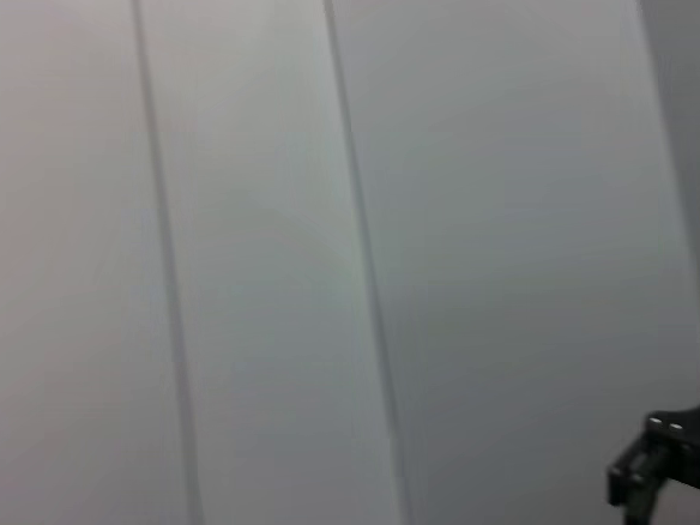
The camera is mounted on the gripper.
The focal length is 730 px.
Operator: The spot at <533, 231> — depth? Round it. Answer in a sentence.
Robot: The depth is 90 centimeters.
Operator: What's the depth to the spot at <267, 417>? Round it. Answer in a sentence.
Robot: I'd say 72 centimeters.
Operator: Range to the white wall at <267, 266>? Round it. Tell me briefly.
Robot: Roughly 78 centimeters.
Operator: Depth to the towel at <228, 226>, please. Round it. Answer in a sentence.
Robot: I can't tell, because I don't see any towel.
